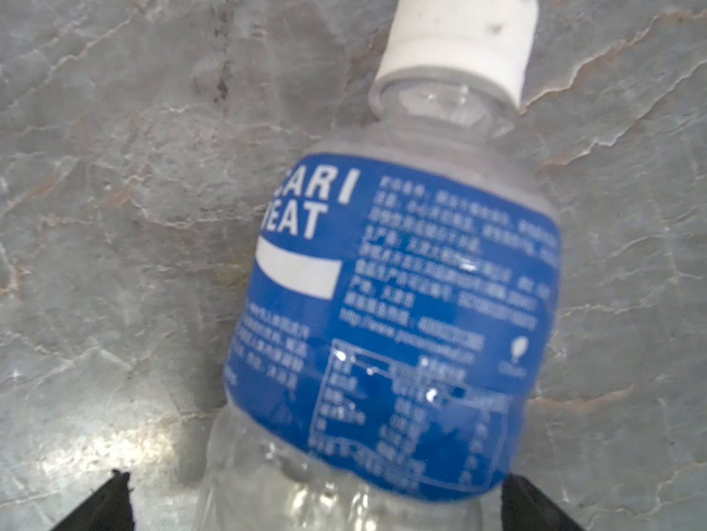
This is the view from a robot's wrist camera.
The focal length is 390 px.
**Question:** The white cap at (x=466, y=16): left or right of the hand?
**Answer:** right

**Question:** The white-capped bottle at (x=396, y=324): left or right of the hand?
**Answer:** right

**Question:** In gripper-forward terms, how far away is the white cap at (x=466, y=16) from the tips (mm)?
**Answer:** about 27 millimetres

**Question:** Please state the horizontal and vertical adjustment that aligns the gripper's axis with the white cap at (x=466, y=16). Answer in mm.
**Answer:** 31 millimetres to the right, then 96 millimetres up

